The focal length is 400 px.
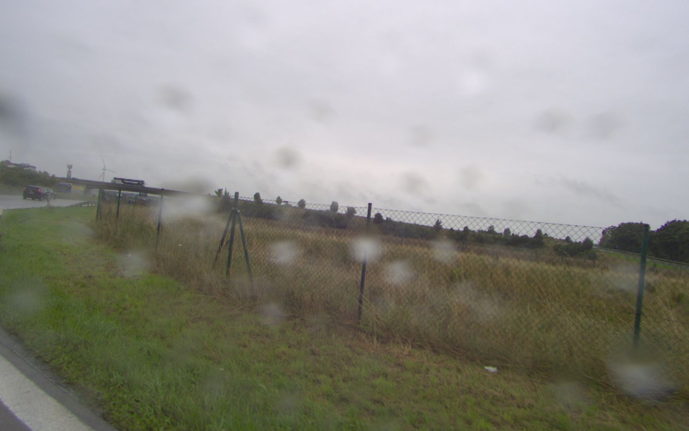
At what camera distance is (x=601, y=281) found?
2910cm

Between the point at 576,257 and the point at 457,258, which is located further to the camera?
the point at 576,257

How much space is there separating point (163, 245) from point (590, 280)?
30.4m

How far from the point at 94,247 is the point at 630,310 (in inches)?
1214

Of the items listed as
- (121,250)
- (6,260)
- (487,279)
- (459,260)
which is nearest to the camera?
(6,260)

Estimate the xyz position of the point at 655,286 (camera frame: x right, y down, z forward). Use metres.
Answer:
(22.79, 4.97, 28.65)

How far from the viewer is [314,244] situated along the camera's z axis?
31.7 m

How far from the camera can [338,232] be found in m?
40.8

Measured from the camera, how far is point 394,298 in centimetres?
608

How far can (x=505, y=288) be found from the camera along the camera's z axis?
90.6ft

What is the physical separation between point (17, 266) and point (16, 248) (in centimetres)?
244

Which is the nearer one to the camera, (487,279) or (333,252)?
(487,279)

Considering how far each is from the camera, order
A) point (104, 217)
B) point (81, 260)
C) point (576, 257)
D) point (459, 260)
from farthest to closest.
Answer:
point (576, 257) → point (459, 260) → point (104, 217) → point (81, 260)

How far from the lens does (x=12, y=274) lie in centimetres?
662

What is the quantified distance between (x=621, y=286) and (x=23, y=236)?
113 ft

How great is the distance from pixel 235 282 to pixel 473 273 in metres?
25.4

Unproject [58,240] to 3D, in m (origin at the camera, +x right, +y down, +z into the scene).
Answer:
(-8.70, 0.72, 12.32)

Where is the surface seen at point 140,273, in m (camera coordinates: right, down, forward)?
(-4.24, 1.16, 8.37)

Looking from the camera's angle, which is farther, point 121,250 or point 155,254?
point 121,250

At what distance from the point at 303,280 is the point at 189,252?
247 cm

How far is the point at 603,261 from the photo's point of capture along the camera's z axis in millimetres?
37711

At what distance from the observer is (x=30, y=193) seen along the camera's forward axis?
46126mm

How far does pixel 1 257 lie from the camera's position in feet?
25.9
